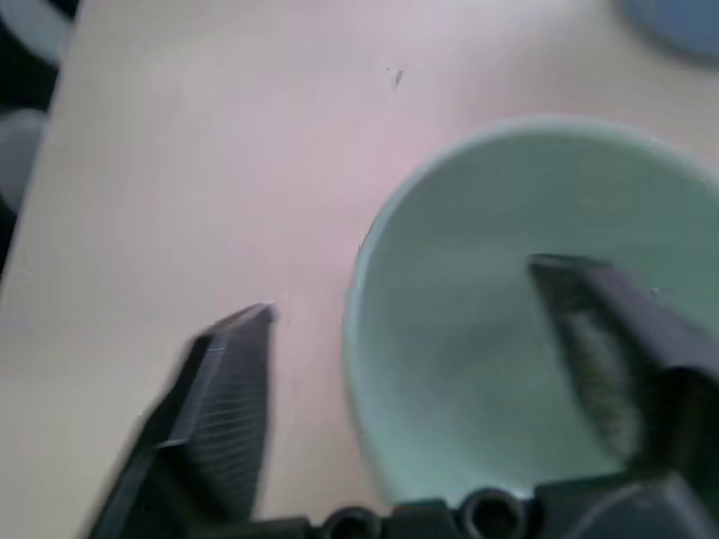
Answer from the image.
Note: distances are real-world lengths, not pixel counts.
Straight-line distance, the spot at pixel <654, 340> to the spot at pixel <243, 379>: 66 millimeters.
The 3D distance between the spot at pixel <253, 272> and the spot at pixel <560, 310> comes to 114 millimeters.
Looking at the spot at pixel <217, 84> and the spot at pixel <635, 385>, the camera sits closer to the spot at pixel <635, 385>.
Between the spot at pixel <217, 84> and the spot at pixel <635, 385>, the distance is 191 millimeters.
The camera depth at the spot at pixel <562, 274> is 87 millimeters.
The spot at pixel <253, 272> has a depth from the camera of 169 millimeters.
